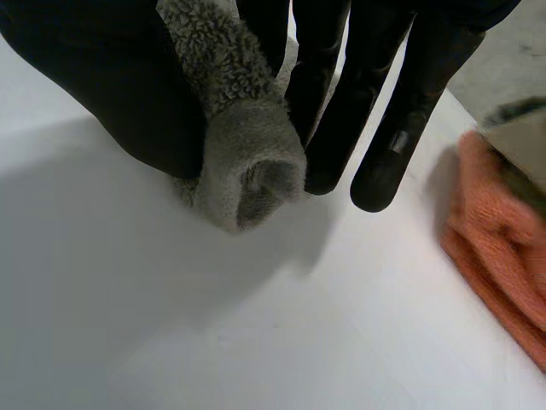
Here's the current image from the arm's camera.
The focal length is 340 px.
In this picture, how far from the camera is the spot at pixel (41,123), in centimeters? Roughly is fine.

Approximately 11 cm

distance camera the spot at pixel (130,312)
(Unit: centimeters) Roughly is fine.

Approximately 9 cm

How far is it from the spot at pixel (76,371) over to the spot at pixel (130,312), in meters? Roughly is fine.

Approximately 0.02 m

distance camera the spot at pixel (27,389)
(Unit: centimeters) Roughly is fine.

Approximately 7 cm

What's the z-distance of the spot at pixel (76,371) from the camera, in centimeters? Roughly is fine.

Approximately 8 cm

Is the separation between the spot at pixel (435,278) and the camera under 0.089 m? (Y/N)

N

